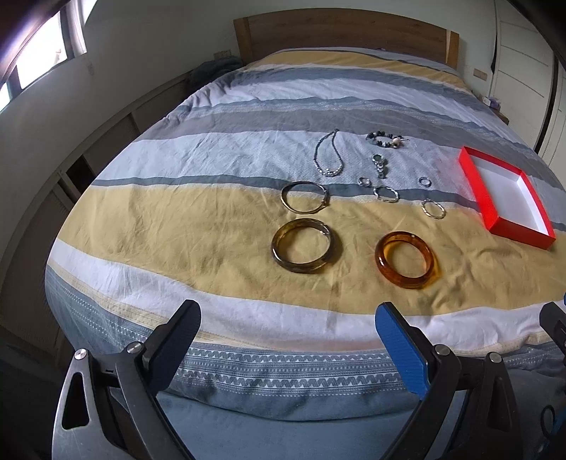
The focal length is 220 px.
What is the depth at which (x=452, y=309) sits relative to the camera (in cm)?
18.5

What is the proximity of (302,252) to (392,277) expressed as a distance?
10.7cm

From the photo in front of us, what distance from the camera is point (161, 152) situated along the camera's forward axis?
1.481ft

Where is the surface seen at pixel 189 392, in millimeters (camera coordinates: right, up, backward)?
(-98, -151, -162)

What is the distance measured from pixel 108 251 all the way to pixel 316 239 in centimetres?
33.4

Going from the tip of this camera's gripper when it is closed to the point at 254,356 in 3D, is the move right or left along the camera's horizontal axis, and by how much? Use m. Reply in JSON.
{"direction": "left", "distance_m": 0.031}

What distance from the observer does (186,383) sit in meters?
0.165

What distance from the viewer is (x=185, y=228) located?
0.292m

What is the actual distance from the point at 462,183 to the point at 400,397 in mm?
375

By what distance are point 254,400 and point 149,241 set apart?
0.870 ft

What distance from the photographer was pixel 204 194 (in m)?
0.328

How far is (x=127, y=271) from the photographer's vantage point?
246 millimetres

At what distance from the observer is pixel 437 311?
0.615ft

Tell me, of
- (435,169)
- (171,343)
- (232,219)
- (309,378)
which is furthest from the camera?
(435,169)

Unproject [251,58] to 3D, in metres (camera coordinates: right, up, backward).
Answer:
(-0.311, 1.549, -1.360)

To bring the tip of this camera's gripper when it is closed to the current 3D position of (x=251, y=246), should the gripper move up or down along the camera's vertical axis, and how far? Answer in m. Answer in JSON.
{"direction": "up", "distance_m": 0.027}

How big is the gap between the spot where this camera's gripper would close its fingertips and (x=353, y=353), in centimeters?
9.8

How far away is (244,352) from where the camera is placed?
0.601 ft

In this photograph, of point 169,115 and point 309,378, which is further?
point 169,115

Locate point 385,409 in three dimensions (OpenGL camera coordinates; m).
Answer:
(0.079, -0.136, -0.123)

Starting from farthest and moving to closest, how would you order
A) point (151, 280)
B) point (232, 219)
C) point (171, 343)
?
point (232, 219)
point (151, 280)
point (171, 343)

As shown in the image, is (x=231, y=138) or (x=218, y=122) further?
(x=218, y=122)

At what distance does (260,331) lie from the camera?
7.93 inches

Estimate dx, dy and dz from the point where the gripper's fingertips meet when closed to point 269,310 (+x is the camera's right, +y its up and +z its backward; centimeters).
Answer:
(-1.9, -3.5, -8.3)

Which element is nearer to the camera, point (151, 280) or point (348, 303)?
point (348, 303)

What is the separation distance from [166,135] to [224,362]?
0.634 metres

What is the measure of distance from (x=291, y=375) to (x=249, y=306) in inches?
3.38
